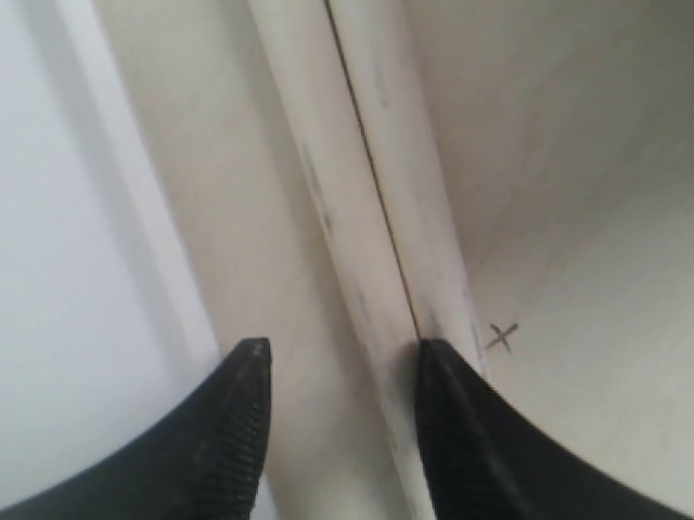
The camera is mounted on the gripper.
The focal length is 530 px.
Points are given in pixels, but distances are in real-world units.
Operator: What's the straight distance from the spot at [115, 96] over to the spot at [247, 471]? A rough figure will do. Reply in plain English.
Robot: It's about 3 inches.
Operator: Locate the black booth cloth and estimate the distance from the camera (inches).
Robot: I'd need a view that shows the black booth cloth, and this one doesn't.
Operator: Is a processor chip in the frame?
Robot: No.
